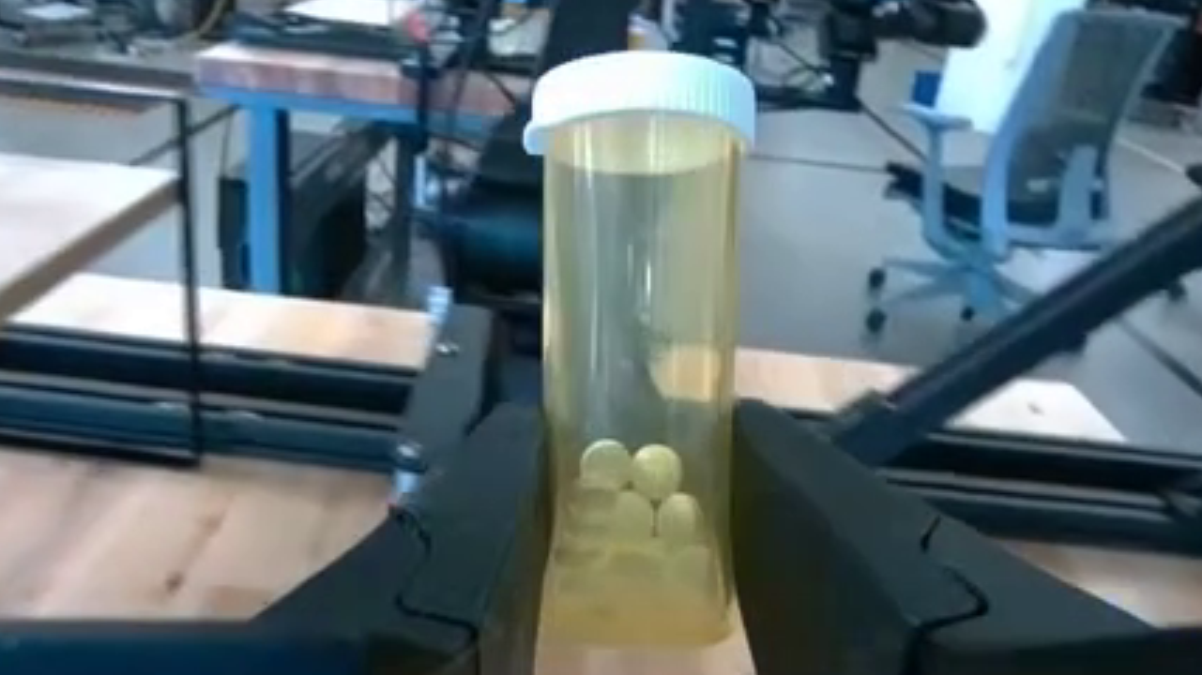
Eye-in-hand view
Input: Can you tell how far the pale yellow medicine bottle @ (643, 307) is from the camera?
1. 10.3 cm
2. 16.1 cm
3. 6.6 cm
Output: 1.
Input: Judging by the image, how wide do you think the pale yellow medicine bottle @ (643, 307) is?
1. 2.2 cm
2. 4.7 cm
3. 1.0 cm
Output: 1.
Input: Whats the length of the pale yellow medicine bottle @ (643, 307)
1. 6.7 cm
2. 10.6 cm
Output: 1.
